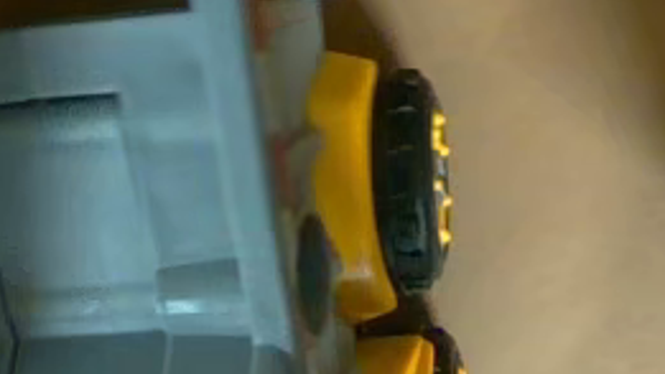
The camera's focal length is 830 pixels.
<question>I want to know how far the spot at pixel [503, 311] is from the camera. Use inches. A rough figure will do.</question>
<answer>6 inches</answer>
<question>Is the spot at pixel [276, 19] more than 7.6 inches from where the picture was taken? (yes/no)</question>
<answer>no</answer>
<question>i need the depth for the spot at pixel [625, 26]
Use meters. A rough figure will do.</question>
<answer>0.13 meters</answer>
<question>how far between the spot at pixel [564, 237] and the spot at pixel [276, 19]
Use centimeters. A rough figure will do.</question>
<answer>7 centimeters</answer>
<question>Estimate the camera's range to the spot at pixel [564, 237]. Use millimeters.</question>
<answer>145 millimeters</answer>
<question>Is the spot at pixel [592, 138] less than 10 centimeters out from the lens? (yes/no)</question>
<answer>no</answer>
